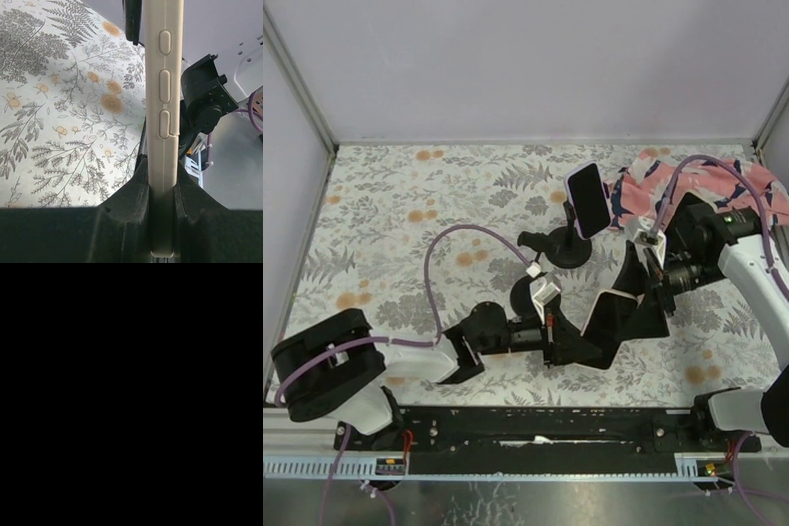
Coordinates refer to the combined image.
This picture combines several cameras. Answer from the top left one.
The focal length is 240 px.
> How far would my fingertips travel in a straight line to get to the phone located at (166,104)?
7.0 centimeters
